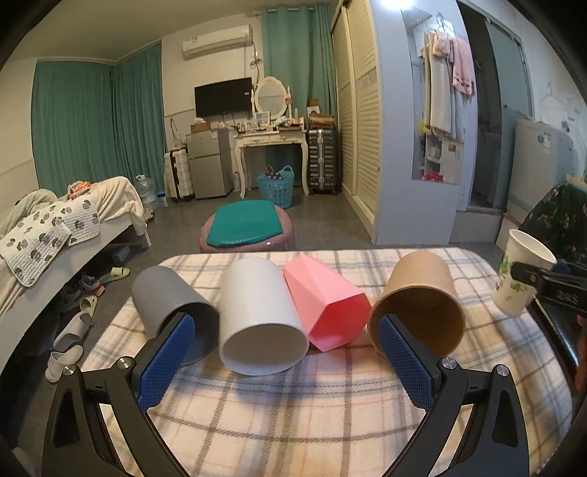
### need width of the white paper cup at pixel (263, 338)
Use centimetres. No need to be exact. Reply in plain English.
Around 6 cm, I'd say.

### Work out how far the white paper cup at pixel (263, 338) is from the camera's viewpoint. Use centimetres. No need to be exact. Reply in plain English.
Close to 18 cm.

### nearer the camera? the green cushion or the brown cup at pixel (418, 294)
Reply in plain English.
The brown cup, by the look of it.

